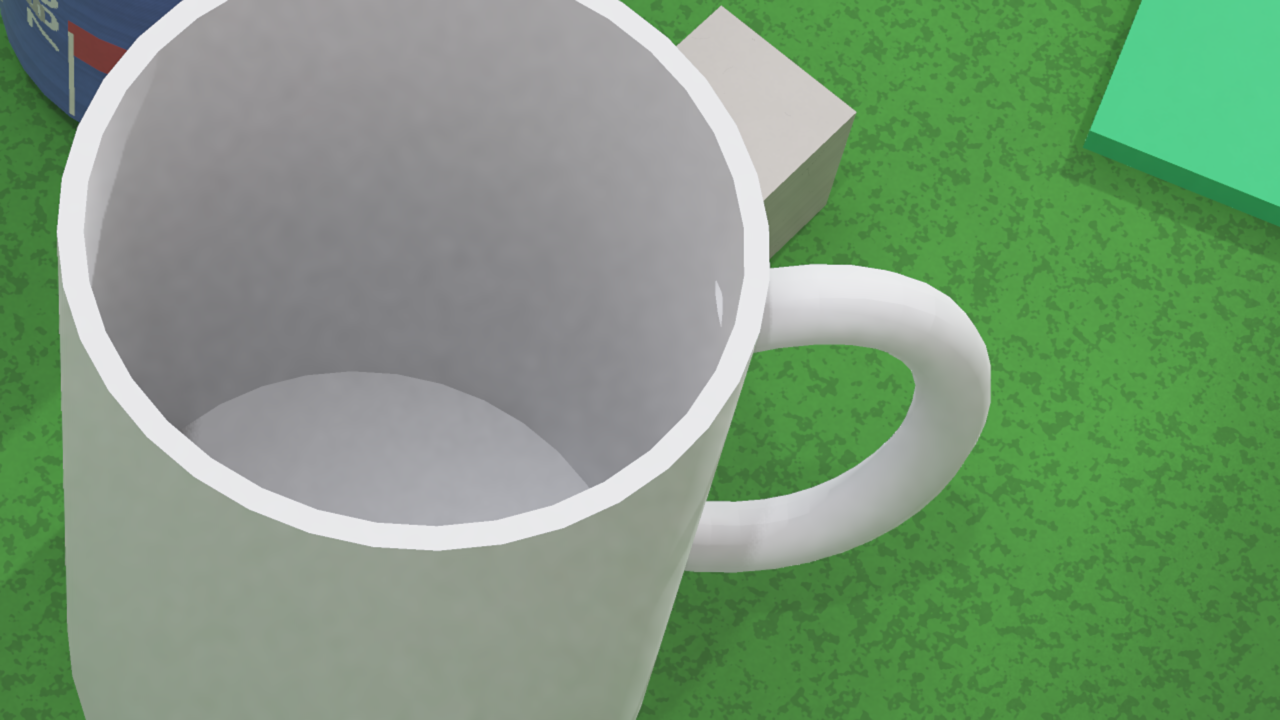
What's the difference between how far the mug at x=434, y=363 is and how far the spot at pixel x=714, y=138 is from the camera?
It's 3.7 inches farther away.
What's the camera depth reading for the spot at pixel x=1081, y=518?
Around 21.4 inches.
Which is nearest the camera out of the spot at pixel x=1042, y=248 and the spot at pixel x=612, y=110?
Looks like the spot at pixel x=612, y=110.
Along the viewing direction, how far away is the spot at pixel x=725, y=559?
The spot at pixel x=725, y=559 sits about 19.7 inches away.
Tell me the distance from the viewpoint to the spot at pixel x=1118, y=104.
Approximately 22.6 inches.
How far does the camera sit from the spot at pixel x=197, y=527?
16.4 inches, roughly.
